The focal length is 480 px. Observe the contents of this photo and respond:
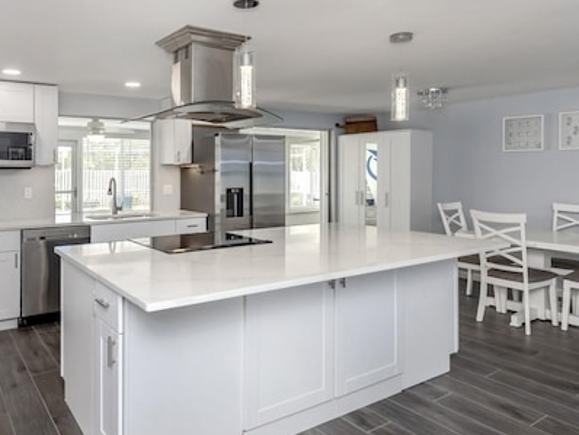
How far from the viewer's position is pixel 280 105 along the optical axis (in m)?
6.21

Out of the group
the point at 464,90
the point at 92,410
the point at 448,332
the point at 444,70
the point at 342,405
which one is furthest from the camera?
the point at 464,90

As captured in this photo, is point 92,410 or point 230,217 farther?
point 230,217

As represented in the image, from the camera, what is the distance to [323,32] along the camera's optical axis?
305cm

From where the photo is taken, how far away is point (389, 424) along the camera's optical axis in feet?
8.58

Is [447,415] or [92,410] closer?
[92,410]

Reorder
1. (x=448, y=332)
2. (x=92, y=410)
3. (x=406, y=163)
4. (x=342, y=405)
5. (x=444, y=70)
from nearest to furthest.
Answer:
(x=92, y=410)
(x=342, y=405)
(x=448, y=332)
(x=444, y=70)
(x=406, y=163)

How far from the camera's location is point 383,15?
2775 mm

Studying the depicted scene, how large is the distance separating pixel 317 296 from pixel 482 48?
226 cm

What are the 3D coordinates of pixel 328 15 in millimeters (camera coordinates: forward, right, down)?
(2733, 206, -1127)

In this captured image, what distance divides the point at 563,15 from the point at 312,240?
1926mm

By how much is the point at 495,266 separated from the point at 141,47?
137 inches

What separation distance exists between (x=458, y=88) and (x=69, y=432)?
459 cm

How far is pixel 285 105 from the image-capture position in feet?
20.4

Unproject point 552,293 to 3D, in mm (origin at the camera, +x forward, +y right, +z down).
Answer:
(4511, 2311, 672)

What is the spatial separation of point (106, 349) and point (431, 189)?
545 cm

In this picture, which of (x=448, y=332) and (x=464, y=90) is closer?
(x=448, y=332)

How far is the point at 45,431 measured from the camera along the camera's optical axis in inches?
93.7

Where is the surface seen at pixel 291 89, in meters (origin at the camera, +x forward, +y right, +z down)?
(5.00, 0.01, -1.31)

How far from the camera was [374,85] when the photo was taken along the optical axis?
4.86 metres

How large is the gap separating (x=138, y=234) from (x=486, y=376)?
3.29 meters

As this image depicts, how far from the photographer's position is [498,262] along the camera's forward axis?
4.95 meters

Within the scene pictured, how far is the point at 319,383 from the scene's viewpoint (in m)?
2.54
